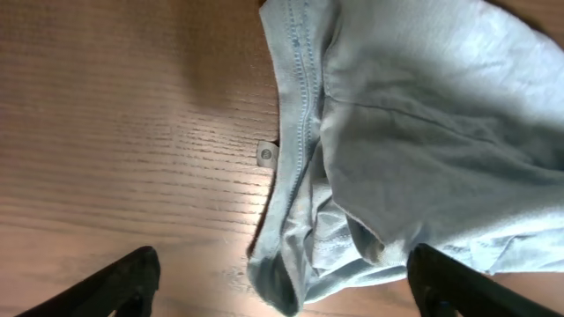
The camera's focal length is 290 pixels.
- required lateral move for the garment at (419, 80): Right
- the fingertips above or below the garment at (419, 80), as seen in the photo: Below
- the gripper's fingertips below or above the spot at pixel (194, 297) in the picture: Above
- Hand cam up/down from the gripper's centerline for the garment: Up
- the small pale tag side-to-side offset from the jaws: 0.01 meters left
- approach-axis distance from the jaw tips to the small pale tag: 0.08 meters
